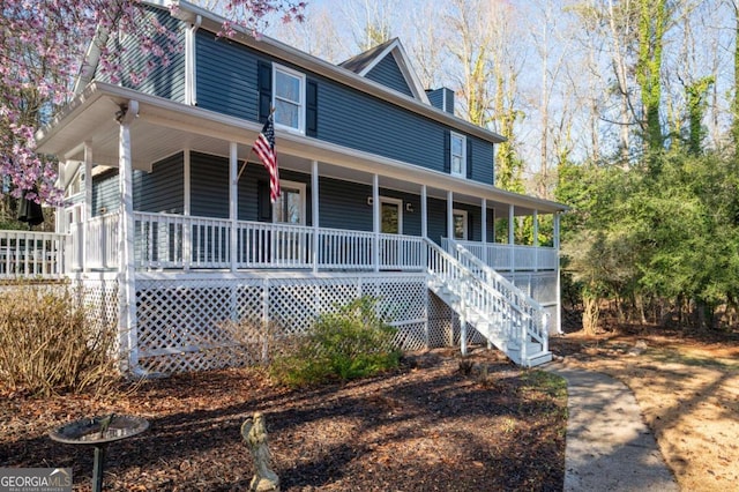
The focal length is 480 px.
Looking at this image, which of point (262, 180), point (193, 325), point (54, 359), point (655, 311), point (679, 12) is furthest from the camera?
point (679, 12)

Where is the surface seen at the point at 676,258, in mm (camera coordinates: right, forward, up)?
(8283, 12992, -328)

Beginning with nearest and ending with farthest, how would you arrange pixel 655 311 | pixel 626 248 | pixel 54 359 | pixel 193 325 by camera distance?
pixel 54 359 < pixel 193 325 < pixel 626 248 < pixel 655 311

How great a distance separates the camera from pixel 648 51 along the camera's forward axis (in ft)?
66.0

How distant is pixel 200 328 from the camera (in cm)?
780

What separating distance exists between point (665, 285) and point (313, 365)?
11.1 metres

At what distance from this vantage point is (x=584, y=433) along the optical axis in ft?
18.9

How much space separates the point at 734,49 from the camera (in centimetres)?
1958

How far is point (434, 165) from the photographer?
16672mm

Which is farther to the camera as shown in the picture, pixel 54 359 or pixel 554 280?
pixel 554 280

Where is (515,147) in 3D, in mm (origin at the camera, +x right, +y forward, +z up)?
(9014, 29672, 6092)

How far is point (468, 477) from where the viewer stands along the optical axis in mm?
4215

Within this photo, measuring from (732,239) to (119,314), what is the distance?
14.6 metres

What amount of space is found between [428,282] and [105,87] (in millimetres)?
8156

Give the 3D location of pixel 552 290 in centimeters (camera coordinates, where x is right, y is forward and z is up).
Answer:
(670, 1759, -163)

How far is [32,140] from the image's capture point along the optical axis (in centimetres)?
895

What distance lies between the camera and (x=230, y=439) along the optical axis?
15.2ft

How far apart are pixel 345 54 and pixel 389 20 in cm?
332

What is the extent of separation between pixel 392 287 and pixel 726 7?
71.1 ft

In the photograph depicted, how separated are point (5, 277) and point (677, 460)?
10.4 metres

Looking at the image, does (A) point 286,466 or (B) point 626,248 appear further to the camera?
(B) point 626,248

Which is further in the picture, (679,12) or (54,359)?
(679,12)

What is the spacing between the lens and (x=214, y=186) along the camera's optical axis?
10641 mm
